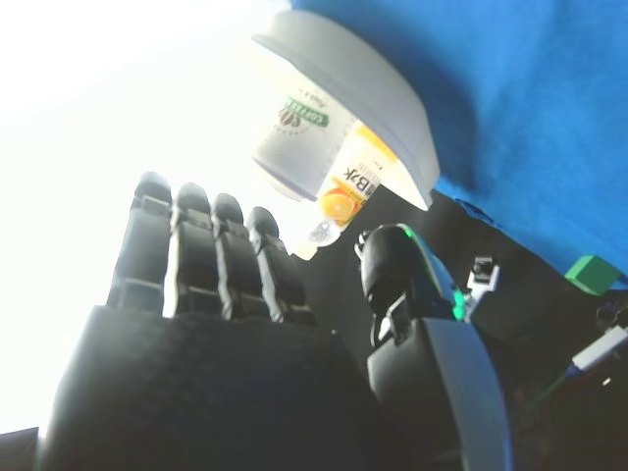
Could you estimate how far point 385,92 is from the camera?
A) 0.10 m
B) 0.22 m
B
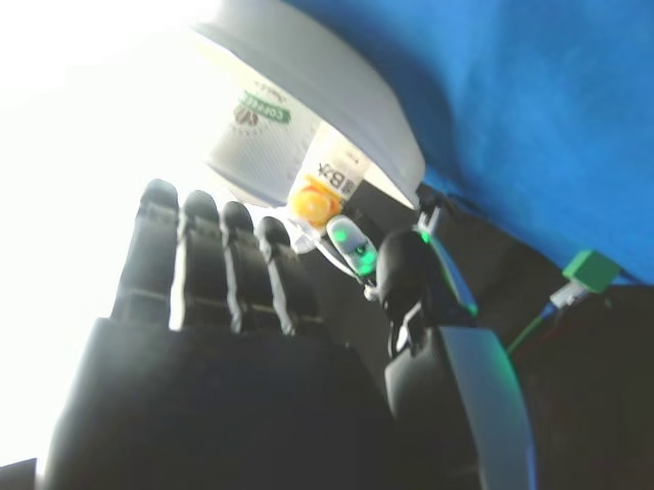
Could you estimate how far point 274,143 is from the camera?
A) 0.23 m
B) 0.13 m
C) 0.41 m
A
